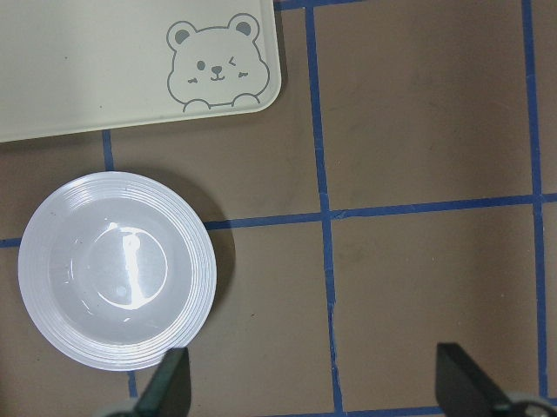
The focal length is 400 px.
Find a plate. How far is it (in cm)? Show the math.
Location: (115, 270)
Edge pixels: (17, 271), (216, 271)
Span in pixels = 216 - 17 = 199 px
Actual span ≈ 22.3 cm
Distance = focal length * actual span / span in pixels = 400 * 22.3 / 199 = 44.8 cm
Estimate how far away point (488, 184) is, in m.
0.458
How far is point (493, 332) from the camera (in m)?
0.472
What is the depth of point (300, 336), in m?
0.482
